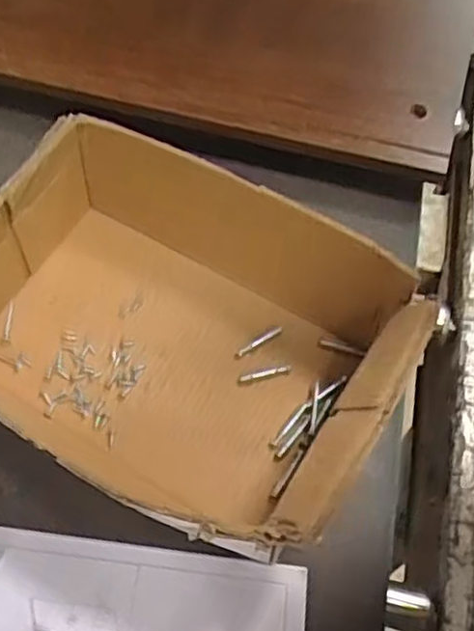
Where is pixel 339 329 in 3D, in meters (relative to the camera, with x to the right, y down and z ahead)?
(0.068, 0.010, 0.481)

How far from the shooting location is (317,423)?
446 millimetres

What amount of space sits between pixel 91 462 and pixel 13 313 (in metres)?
0.122

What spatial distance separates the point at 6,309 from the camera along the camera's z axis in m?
0.472

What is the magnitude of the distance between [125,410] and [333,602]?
16.7 centimetres

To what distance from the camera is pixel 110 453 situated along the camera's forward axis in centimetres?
43.1

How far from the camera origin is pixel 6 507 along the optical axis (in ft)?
1.372

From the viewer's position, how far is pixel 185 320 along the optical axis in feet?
1.584

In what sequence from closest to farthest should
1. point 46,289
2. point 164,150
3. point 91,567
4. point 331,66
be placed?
point 91,567 < point 164,150 < point 46,289 < point 331,66

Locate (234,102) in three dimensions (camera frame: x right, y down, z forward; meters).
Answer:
(-0.003, -0.159, 0.532)

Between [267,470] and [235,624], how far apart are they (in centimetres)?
8.9

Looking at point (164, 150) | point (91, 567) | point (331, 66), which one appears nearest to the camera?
point (91, 567)

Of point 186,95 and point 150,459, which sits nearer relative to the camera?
point 150,459

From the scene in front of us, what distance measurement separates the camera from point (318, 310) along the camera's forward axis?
1.574ft

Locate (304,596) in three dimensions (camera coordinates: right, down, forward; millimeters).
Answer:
(37, 156, 395)

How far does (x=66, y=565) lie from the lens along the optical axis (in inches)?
15.79

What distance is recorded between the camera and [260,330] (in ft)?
1.601

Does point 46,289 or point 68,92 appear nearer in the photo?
point 46,289

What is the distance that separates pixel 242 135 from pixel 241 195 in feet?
0.357

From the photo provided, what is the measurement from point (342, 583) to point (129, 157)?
28.9 centimetres

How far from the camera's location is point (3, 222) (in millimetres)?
422

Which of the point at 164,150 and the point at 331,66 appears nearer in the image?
the point at 164,150

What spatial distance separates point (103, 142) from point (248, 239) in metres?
0.114
